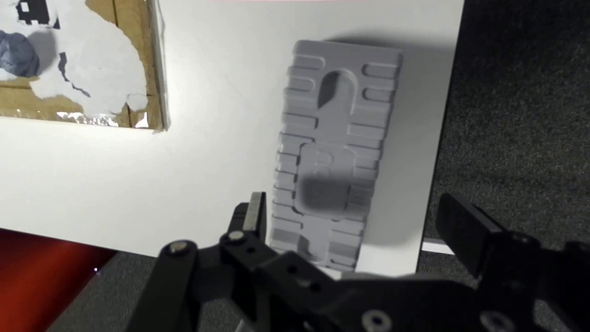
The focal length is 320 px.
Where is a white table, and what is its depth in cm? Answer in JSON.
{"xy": [221, 152], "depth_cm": 23.8}
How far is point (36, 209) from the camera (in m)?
0.310
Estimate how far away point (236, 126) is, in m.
0.228
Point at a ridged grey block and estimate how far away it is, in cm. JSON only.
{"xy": [332, 124], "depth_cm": 15.8}
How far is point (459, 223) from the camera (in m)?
0.138
